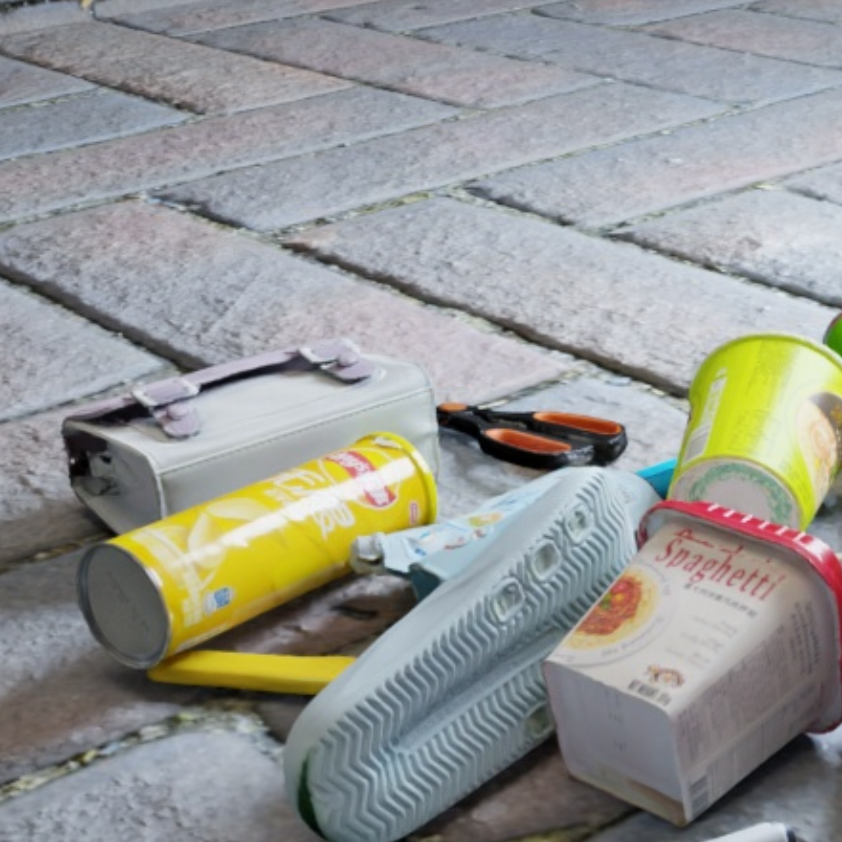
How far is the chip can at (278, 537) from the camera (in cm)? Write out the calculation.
Opposite edges: (85, 621), (435, 480)
Actual size across the line of sight ~ 20.9 cm
Apparent size = sqrt((435 - 85)**2 + (621 - 480)**2) = 377 px
Focal length ~ 1760 px
Distance from the camera = focal length * actual size / apparent size = 1760 * 20.9 / 377 = 97.6 cm
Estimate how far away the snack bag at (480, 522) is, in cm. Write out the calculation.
Opposite edges: (355, 571), (675, 463)
Actual size across the line of sight ~ 19.2 cm
Apparent size = sqrt((675 - 355)**2 + (571 - 463)**2) = 338 px
Distance from the camera = focal length * actual size / apparent size = 1760 * 19.2 / 338 = 100.0 cm
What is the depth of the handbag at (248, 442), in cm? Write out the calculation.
Opposite edges: (68, 469), (434, 394)
Actual size across the line of sight ~ 23.4 cm
Apparent size = sqrt((434 - 68)**2 + (469 - 394)**2) = 374 px
Distance from the camera = focal length * actual size / apparent size = 1760 * 23.4 / 374 = 110.1 cm
